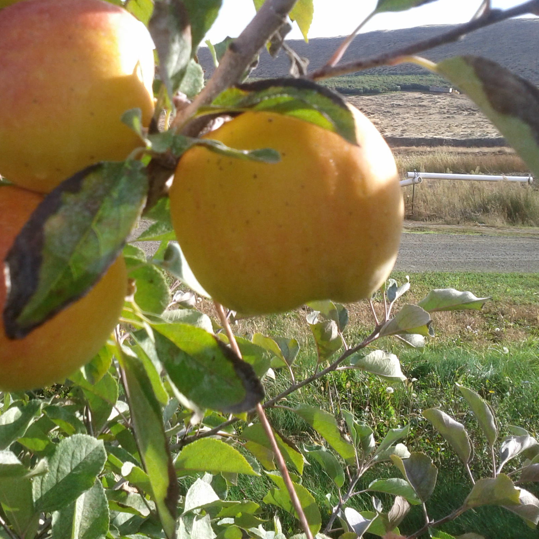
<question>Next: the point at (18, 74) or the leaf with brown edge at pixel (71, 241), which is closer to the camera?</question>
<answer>leaf with brown edge at pixel (71, 241)</answer>
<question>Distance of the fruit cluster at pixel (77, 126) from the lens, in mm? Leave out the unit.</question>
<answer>303</answer>
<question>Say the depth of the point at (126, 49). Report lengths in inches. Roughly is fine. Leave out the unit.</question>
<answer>12</answer>
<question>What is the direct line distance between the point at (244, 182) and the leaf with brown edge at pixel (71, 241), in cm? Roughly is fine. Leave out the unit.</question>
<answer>7</answer>
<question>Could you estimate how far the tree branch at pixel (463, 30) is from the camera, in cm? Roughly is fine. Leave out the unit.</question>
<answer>30</answer>
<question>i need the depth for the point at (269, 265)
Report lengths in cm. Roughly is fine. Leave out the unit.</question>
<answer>31</answer>
